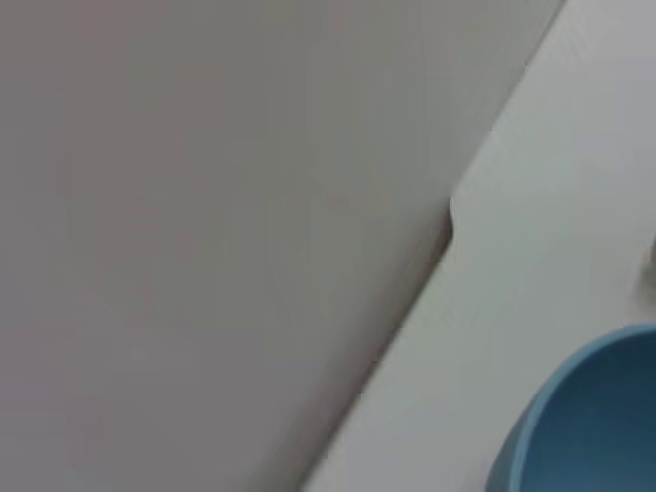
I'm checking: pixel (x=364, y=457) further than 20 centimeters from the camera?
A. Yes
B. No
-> A
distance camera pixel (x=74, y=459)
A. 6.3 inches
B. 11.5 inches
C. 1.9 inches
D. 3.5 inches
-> B
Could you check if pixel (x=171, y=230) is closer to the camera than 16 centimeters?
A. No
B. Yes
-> A
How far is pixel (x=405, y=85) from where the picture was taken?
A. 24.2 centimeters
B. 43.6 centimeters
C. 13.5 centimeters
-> B
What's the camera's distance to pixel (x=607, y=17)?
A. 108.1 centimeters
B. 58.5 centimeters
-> B
